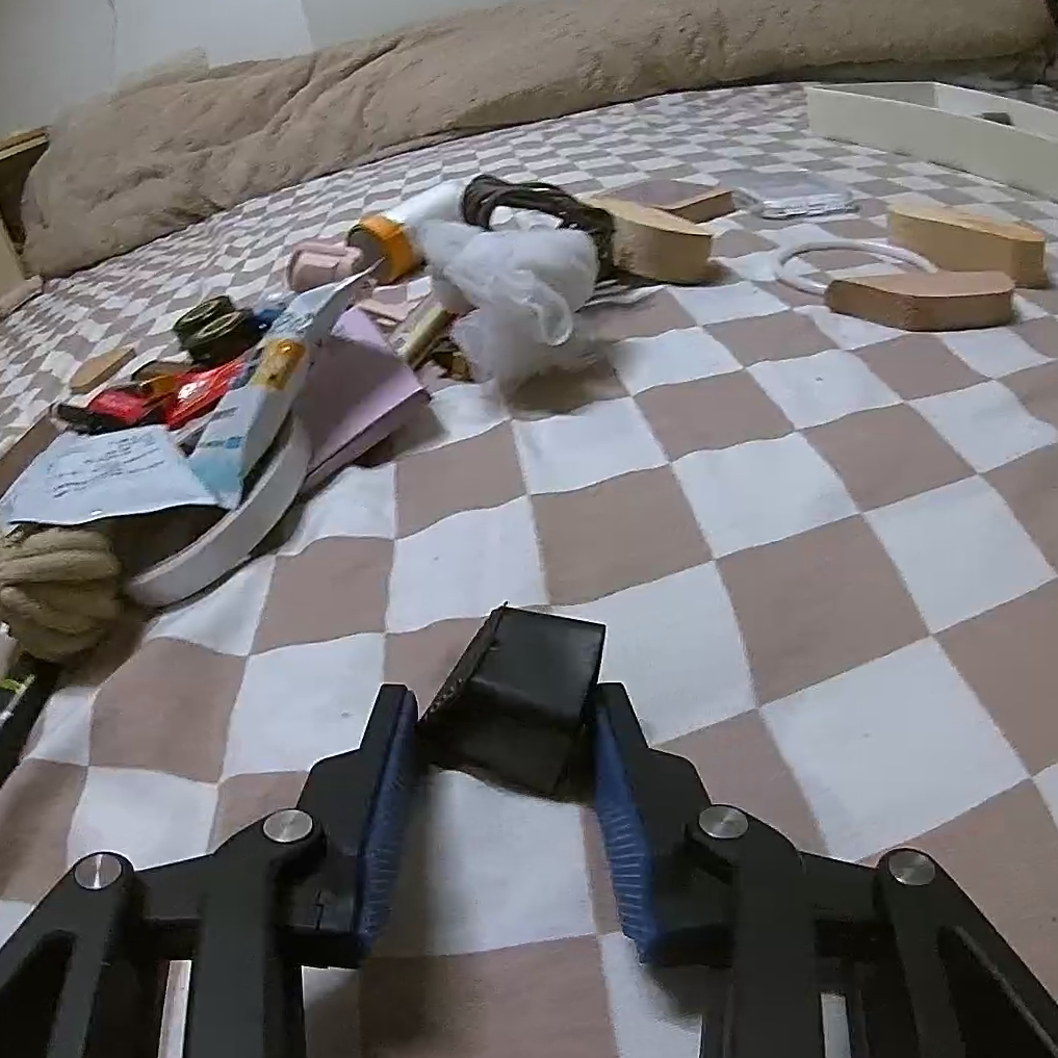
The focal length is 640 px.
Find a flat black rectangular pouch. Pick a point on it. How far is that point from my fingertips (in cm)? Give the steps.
Where the fingertips would meet: pixel (507, 719), depth ≈ 12.9 cm
Flat black rectangular pouch: pixel (518, 695), depth ≈ 10.6 cm
Ahead = object depth - fingertip depth = 10.6 - 12.9 = -2.3 cm
Right of the fingertips ≈ 0.2 cm
Down from the fingertips ≈ -1.1 cm
Distance = √(ahead² + right² + down²) = √((-2.3)² + 0.2² + (-1.1)²) = 2.6 cm
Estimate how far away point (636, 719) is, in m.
0.103
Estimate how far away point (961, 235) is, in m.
0.217
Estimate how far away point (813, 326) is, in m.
0.205
